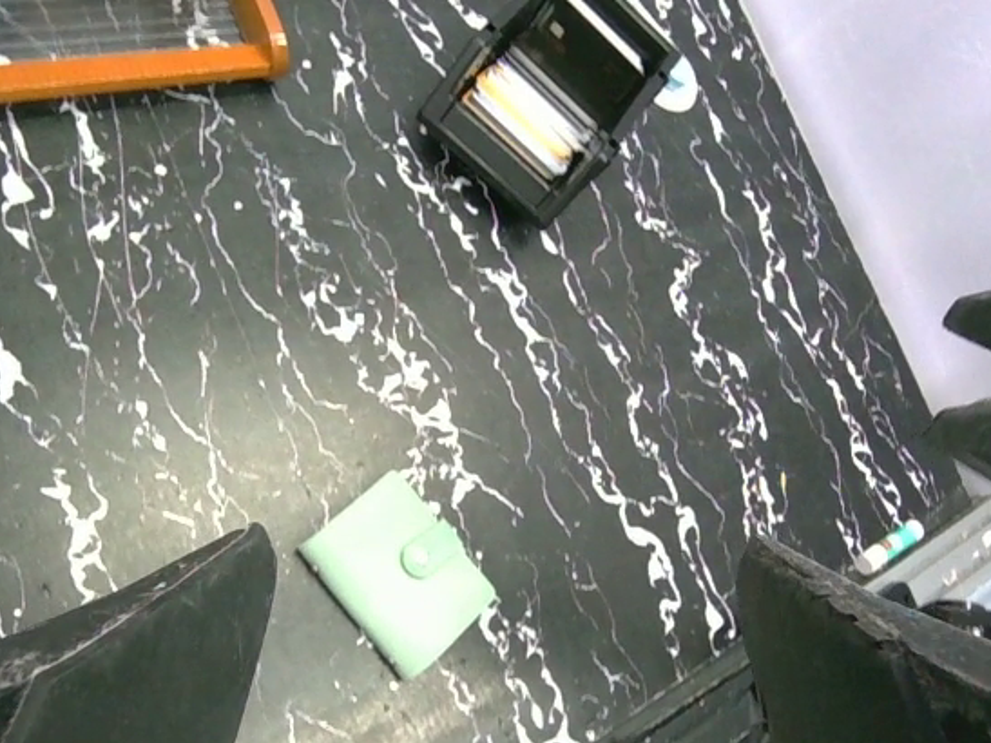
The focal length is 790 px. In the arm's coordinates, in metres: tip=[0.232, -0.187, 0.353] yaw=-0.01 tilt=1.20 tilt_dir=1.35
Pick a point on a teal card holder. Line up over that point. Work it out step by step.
Teal card holder: pixel (388, 560)
Spot straight below the gripper: (228, 615)
Offset right in the picture ≈ 0.087 m
Offset up in the picture ≈ 0.034 m
Picture right, in the arm's axes = (cos(yaw), sin(yaw)) = (cos(-0.01), sin(-0.01)) = (1.000, -0.010)
Picture up, in the arm's axes = (-sin(yaw), cos(yaw)) = (0.010, 1.000)
Move = offset right × picture right + offset up × picture up = 0.087 × (1.000, -0.010) + 0.034 × (0.010, 1.000) = (0.087, 0.033) m
Target = tip + move = (0.232, -0.187) + (0.087, 0.033) = (0.319, -0.154) m
Length of the move = √(0.087² + 0.033²) = 0.093 m
Lined up to begin with (within 0.02 m)? 0.093 ≥ 0.02, so no
